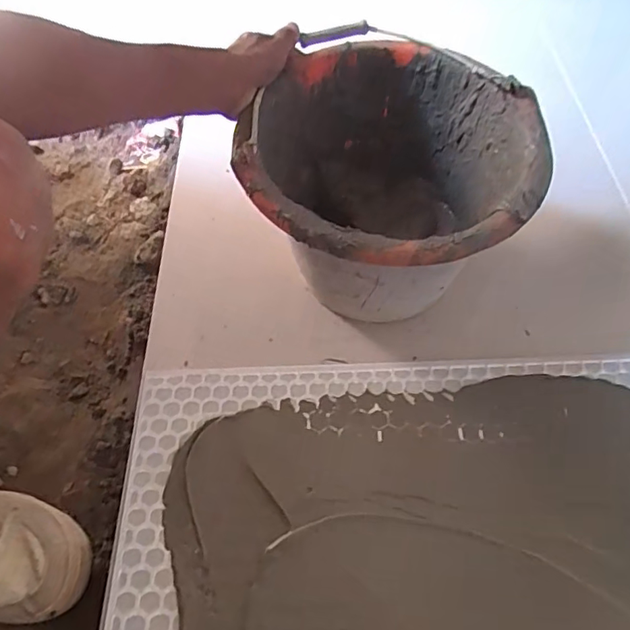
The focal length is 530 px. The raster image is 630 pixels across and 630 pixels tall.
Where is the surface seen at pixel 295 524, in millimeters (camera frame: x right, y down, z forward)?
(-17, 182, 456)

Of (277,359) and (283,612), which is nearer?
(283,612)

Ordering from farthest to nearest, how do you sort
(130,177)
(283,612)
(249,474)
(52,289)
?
(130,177) → (52,289) → (249,474) → (283,612)

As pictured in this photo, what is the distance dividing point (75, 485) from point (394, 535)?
324 millimetres

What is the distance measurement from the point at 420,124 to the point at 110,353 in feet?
1.466

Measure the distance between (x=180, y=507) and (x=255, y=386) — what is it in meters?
0.132

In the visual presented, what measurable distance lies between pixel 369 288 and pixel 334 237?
0.345 feet

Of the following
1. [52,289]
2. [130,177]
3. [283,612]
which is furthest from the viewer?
[130,177]

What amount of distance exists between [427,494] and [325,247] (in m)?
0.241

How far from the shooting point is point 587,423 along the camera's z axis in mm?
507

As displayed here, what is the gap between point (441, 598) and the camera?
0.423 metres

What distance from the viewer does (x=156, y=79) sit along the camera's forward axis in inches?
15.96

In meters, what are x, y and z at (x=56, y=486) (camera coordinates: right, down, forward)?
(-0.264, 0.175, 0.537)

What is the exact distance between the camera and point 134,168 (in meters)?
0.763

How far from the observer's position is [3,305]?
31.5 cm

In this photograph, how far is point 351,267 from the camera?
463 millimetres

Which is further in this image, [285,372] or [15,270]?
[285,372]

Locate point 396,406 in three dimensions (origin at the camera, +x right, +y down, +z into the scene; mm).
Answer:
(81, 91, 522)

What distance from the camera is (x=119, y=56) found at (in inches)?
15.30

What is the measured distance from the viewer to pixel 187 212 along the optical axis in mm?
640

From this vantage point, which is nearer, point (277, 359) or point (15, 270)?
point (15, 270)

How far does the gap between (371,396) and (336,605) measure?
0.615 feet

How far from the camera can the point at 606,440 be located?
0.496 meters
